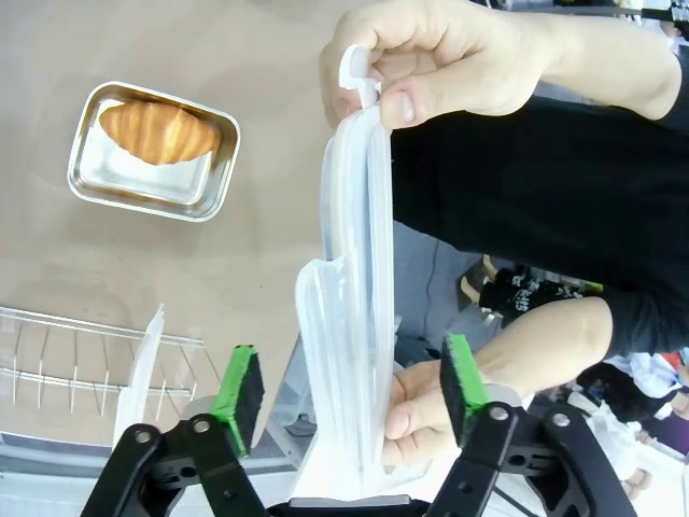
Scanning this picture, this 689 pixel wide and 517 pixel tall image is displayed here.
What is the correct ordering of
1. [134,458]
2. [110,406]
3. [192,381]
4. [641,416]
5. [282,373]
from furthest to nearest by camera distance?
[641,416] → [282,373] → [192,381] → [110,406] → [134,458]

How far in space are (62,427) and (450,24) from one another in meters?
0.634

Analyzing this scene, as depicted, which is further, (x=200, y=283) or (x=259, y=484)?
(x=259, y=484)

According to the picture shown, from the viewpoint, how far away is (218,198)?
428 millimetres

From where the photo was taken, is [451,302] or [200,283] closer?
[200,283]

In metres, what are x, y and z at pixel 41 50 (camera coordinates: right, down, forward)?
(-0.335, -0.239, 0.287)

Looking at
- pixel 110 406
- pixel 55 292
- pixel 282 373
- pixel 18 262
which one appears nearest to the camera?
pixel 18 262

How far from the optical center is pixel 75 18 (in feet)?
0.976

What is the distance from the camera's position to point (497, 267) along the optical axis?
260.4 centimetres

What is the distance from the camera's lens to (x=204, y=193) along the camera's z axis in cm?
46.4

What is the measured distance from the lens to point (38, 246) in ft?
1.178

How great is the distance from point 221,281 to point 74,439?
1.112 ft

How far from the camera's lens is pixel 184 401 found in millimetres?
540

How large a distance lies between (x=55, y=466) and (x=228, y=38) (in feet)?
5.831

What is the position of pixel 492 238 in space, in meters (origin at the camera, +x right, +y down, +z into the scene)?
(0.246, -0.047, 0.621)

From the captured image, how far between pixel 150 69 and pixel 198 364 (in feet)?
1.338

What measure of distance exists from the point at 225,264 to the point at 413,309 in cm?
183.0

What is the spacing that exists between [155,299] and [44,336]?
0.164 metres

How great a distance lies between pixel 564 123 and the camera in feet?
1.621

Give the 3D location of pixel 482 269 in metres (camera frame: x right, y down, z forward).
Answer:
(0.924, 0.022, 2.517)

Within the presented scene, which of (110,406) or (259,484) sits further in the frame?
(259,484)

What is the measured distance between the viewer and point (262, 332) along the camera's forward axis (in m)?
0.589

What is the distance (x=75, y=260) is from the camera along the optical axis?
0.394m
